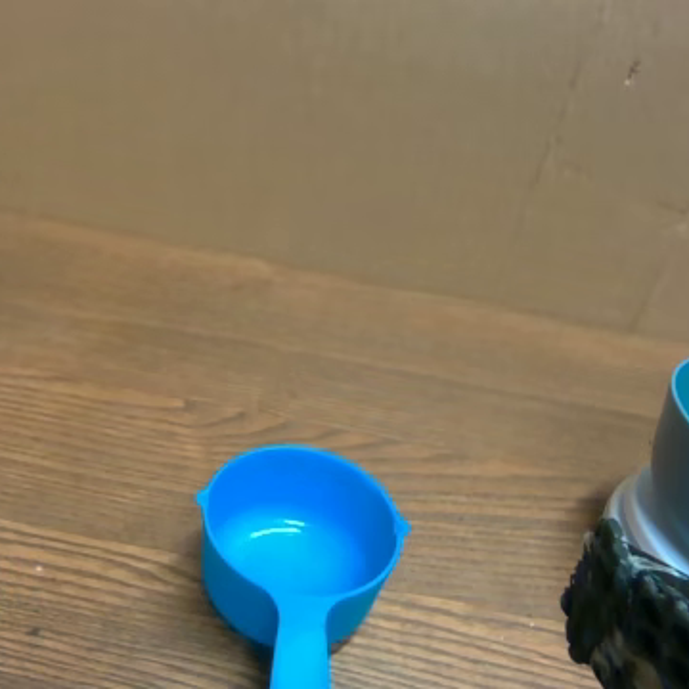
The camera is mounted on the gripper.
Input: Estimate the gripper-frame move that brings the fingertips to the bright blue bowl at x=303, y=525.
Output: right by 0.007 m; down by 0.152 m; forward by 0.177 m
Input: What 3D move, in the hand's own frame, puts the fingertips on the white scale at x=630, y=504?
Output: right by 0.185 m; down by 0.153 m; forward by 0.193 m
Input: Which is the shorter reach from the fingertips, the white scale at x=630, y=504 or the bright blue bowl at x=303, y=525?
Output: the bright blue bowl
